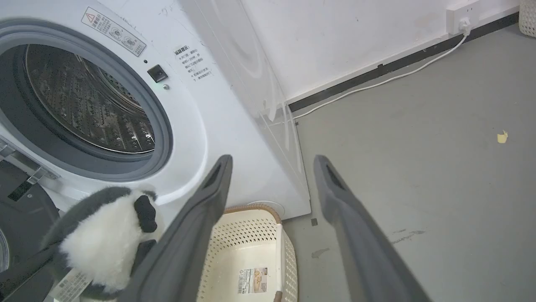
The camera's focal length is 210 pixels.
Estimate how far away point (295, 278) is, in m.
0.435
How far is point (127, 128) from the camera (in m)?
0.618
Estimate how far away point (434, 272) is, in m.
0.370
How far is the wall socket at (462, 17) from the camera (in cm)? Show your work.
True span ≈ 11.2 cm
Edges: (446, 18), (479, 16)
Span in the image = √((479 - 446)² + (18 - 16)²) = 33 px
Depth = focal length × true span / span in the image = 210 × 11.2 / 33 = 71.3 cm
